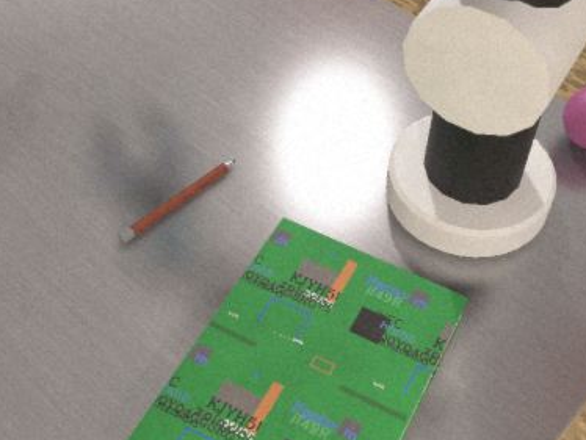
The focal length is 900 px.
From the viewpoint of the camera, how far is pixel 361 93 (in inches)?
33.17

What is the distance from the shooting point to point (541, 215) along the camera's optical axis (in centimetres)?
71.5

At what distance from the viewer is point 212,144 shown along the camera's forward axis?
31.53 inches

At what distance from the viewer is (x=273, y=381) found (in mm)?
633

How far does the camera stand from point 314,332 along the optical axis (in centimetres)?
65.7

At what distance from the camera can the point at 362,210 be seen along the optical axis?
0.757 m

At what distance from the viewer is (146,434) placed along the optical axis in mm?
608

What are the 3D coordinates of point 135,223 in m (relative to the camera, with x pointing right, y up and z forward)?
(-0.129, -0.002, 0.737)

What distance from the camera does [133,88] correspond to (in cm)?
84.4

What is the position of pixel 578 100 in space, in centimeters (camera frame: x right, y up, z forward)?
(24.7, 10.3, 77.0)

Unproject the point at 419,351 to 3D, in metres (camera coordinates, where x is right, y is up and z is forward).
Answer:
(0.090, -0.094, 0.648)

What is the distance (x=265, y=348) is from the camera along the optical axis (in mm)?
649
